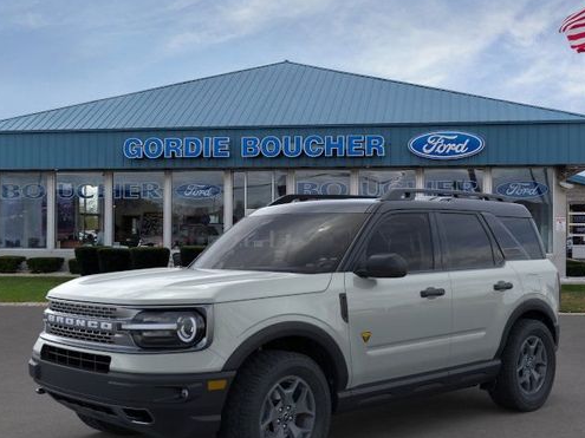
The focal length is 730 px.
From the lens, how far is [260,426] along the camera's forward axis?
14.7 feet

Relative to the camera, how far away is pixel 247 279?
4806 mm

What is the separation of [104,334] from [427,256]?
2.61m

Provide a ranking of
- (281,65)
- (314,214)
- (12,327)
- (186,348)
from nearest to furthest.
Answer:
(186,348) < (314,214) < (12,327) < (281,65)

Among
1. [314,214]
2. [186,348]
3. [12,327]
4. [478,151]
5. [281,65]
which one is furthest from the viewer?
[281,65]

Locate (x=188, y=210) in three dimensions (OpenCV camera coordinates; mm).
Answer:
(-3645, -287, 25853)

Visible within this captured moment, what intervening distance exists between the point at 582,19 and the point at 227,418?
13662mm

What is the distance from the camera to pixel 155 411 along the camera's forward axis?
4.28 meters

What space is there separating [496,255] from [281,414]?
2782mm

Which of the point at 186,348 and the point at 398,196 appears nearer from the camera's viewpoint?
the point at 186,348

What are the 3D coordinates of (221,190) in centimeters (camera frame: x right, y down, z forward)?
(-246, -98, 2557)

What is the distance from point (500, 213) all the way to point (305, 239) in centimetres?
224

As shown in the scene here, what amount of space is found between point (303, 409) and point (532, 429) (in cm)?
227

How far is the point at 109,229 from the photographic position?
2611cm

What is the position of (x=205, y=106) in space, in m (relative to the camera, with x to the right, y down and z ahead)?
(-3.20, -4.11, 27.09)

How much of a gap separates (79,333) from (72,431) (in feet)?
5.13

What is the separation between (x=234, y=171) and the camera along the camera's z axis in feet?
83.7

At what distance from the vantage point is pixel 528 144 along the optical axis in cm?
2305

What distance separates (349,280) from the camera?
5.14 m

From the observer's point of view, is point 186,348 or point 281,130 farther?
point 281,130

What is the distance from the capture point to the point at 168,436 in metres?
4.31

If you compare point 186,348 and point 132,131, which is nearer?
point 186,348

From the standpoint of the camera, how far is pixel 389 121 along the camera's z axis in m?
24.3
